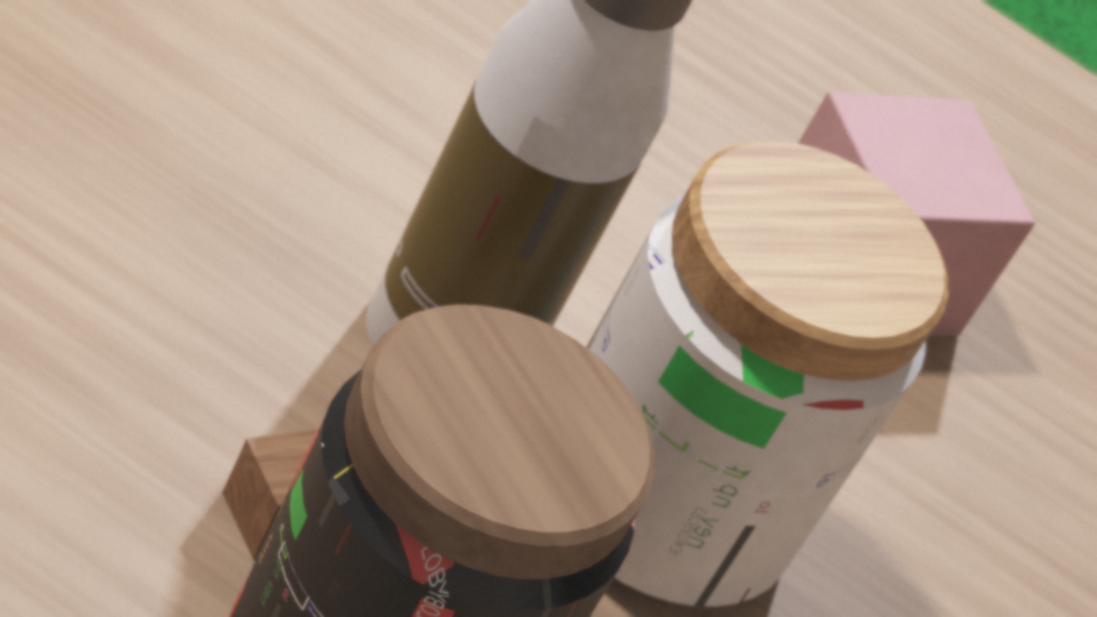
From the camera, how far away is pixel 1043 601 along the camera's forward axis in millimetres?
785

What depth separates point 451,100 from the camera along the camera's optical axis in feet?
2.75

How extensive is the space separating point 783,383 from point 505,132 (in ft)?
0.29

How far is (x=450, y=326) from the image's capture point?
62.7 centimetres

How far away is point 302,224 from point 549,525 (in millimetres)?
204

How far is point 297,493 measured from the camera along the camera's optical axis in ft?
2.06

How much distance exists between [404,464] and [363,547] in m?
0.02

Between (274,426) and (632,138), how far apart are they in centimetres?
11.5

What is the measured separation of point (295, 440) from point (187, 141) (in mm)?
121

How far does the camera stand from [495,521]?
23.34 inches

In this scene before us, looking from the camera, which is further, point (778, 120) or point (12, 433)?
point (778, 120)

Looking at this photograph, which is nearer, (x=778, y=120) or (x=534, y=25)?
(x=534, y=25)

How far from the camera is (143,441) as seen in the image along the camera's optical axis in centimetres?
70.9

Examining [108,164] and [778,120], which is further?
[778,120]

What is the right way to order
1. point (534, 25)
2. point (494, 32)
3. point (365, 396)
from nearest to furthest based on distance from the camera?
point (365, 396)
point (534, 25)
point (494, 32)

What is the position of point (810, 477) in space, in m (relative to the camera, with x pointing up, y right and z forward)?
(-0.040, 0.062, 0.700)

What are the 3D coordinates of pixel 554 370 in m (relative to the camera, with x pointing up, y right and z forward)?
(-0.013, 0.001, 0.629)

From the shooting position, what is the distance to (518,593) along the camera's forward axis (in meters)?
0.61

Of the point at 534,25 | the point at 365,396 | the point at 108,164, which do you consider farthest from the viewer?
the point at 108,164

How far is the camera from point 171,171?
0.78 m

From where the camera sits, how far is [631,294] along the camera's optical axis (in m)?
0.70

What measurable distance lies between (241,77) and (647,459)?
237 mm

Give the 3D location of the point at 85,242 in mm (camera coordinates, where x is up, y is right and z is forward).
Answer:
(17, -116, 747)
